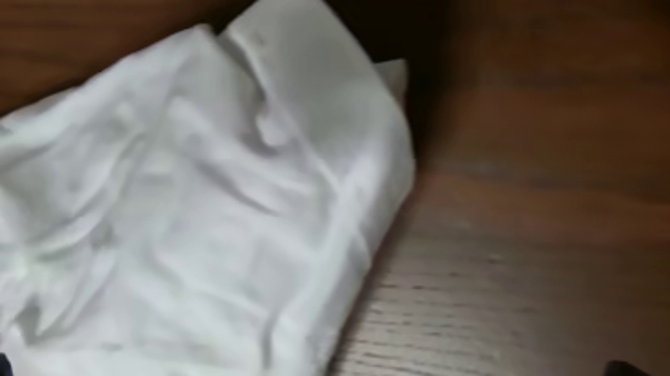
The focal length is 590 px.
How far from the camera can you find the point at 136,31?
21.7 centimetres

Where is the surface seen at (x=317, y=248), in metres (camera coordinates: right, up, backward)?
(-0.005, -0.016, -0.159)

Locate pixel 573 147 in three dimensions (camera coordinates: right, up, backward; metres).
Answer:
(0.069, 0.012, -0.173)

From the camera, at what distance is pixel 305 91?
6.02 inches

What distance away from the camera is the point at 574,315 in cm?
18.0

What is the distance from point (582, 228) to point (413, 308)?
0.06 metres

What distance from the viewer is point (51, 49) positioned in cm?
23.2

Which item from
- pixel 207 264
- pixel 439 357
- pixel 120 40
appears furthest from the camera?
pixel 120 40

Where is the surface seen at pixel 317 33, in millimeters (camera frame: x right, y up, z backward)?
(-5, 41, -156)

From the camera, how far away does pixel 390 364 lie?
0.668 feet

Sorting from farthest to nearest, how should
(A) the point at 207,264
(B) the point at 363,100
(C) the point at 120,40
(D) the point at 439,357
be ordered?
(C) the point at 120,40
(D) the point at 439,357
(A) the point at 207,264
(B) the point at 363,100

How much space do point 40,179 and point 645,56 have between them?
0.21m

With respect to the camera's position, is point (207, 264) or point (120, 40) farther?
point (120, 40)

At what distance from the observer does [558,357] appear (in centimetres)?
18.4

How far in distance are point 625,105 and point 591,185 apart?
2.4 cm

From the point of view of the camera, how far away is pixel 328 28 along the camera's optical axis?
0.15m

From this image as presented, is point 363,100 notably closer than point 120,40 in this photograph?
Yes

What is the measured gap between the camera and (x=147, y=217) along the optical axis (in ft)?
0.59

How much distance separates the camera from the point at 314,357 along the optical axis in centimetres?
17.8

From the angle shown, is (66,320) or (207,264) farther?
(66,320)

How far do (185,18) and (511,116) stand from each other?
0.12 m

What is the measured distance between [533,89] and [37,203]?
0.18 metres

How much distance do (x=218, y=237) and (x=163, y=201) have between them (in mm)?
23
